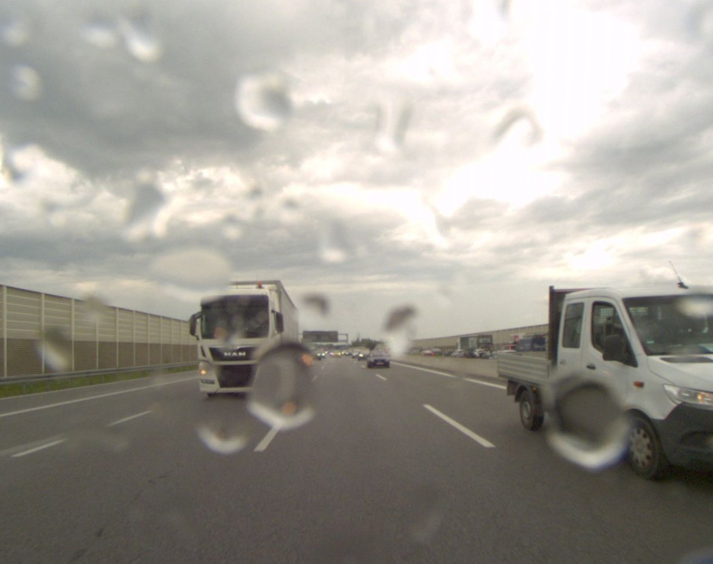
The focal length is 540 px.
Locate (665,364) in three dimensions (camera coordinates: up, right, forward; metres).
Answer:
(-1.29, 4.76, 8.36)

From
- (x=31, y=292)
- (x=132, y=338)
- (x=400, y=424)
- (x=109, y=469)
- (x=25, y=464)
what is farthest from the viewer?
(x=132, y=338)

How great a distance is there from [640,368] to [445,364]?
28477 mm

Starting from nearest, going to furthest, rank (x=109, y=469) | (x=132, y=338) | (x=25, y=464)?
(x=109, y=469), (x=25, y=464), (x=132, y=338)

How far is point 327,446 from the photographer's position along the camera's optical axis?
8.92 metres

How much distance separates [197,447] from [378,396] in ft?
30.3

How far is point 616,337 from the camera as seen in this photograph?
396 inches

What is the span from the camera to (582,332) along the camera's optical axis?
11.2 metres

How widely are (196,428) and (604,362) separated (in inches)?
318

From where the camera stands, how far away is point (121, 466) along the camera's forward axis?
7583mm

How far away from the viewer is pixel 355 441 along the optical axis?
30.5ft

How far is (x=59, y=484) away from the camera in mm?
6601

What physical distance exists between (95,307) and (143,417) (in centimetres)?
3219

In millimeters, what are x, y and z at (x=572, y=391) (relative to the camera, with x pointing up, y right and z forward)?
(-1680, 3287, 8141)

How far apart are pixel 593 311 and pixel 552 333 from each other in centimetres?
163

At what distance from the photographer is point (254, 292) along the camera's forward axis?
57.9 feet

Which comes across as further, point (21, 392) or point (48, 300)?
point (48, 300)

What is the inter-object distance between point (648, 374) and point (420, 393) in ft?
35.6

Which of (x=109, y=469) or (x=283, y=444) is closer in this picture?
(x=109, y=469)

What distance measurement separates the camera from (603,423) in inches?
305

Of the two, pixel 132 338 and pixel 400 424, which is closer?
pixel 400 424

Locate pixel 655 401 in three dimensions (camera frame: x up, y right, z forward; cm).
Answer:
(-174, 431, 775)

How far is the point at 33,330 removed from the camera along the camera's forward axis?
33.1 metres
